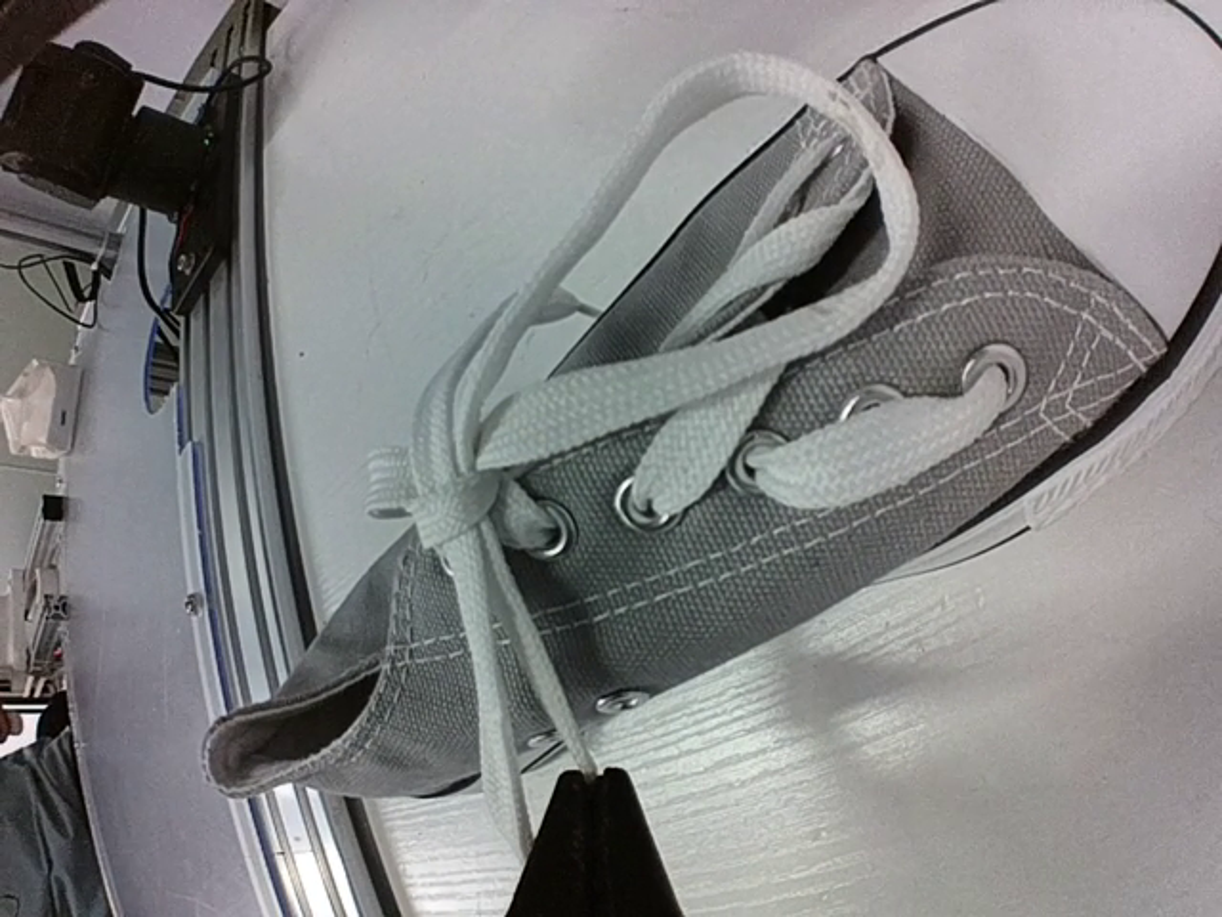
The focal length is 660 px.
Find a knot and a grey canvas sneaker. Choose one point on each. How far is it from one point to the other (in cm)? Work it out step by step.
Knot: pixel (455, 507), depth ≈ 8.7 cm
Grey canvas sneaker: pixel (867, 373), depth ≈ 7.5 cm
Gap in the image plane ≈ 5.5 cm
Depth gap = 8.7 − 7.5 = 1.2 cm
Total distance = √(gap in the image plane² + depth gap²) = √(5.5² + 1.2²) = 5.6 cm
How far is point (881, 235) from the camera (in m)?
0.078
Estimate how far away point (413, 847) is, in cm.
18.8
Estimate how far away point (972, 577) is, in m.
0.109
